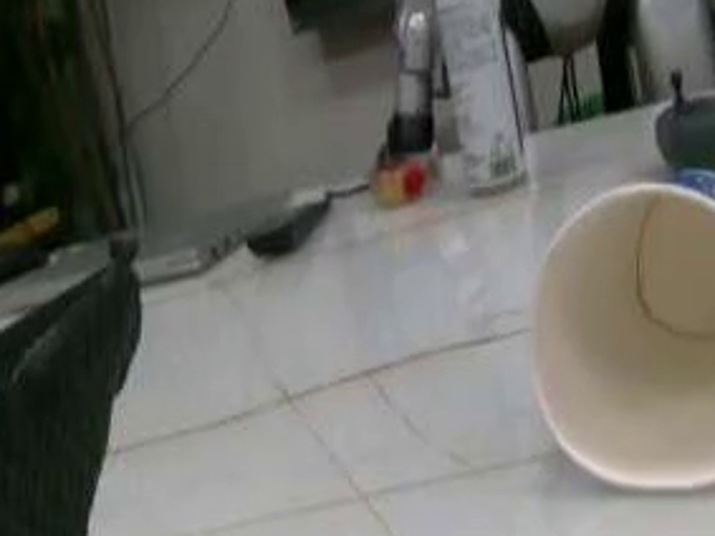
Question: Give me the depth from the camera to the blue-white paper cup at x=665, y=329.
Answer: roughly 11.8 inches

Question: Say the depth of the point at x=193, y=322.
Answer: roughly 26.6 inches

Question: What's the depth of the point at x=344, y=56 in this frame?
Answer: roughly 109.2 inches

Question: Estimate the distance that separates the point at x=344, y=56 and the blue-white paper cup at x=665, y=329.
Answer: roughly 100.0 inches

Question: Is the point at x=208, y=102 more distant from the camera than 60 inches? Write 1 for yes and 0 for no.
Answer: 1

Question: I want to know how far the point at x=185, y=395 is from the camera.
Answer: roughly 21.4 inches

